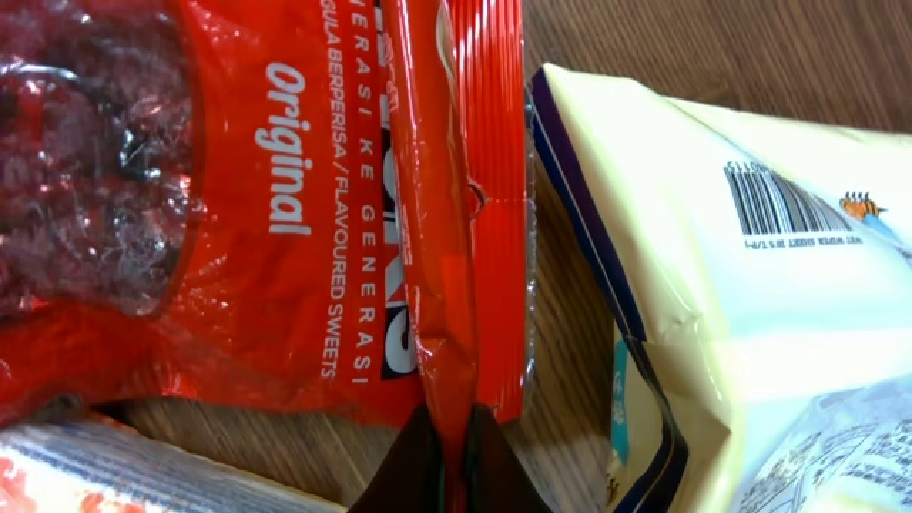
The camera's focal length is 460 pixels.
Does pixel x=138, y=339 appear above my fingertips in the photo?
Yes.
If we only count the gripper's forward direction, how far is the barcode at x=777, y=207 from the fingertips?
0.4 inches.
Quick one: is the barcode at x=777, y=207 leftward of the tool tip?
No.
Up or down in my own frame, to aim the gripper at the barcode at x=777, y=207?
Up.
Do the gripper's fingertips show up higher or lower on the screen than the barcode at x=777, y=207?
Lower.
